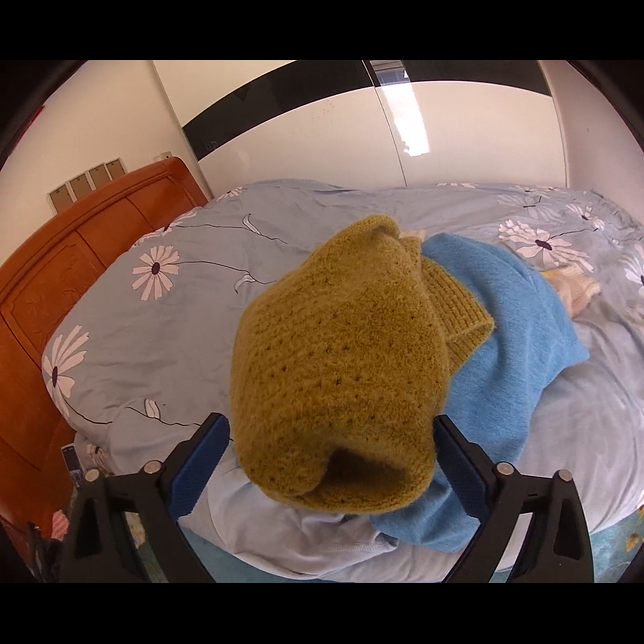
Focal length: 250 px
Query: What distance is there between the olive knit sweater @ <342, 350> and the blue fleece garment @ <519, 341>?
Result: about 0.13 metres
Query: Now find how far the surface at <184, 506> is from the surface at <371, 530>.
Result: about 0.14 metres
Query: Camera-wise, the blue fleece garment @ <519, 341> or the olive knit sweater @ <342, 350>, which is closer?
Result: the olive knit sweater
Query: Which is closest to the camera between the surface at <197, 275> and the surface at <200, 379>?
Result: the surface at <200, 379>
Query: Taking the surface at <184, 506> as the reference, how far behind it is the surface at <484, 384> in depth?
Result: about 0.08 metres
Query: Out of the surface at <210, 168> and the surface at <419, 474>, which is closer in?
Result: the surface at <419, 474>
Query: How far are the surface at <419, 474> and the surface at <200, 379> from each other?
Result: about 0.41 metres
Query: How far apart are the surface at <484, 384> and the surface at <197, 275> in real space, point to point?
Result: about 0.61 metres
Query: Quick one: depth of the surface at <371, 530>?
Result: about 0.14 metres
